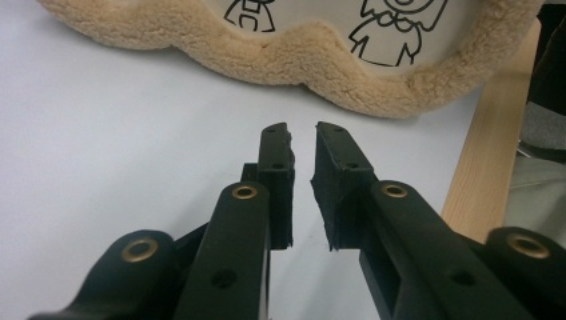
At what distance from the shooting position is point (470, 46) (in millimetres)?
160

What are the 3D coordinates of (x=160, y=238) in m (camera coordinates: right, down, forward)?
(-0.027, 0.017, 0.064)

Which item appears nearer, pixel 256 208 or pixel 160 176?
pixel 256 208

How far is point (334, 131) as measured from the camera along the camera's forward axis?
0.103 m

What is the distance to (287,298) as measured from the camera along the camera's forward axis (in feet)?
0.451

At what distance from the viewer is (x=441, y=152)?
20.4 cm

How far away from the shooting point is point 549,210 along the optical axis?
0.260 metres

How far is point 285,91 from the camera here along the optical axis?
0.674 feet

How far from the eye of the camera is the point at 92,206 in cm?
14.1

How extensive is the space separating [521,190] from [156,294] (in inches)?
13.24

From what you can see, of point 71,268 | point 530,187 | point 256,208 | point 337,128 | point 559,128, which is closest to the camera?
point 256,208

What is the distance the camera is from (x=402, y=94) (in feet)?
0.612

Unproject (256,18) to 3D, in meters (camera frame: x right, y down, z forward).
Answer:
(-0.016, -0.089, 0.180)

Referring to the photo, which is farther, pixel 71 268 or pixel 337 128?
pixel 71 268

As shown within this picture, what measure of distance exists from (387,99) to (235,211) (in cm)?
15.3

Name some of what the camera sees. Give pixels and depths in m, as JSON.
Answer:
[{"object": "cushion", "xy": [314, 60], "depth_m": 0.182}]

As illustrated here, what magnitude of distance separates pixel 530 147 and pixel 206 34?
1343 mm
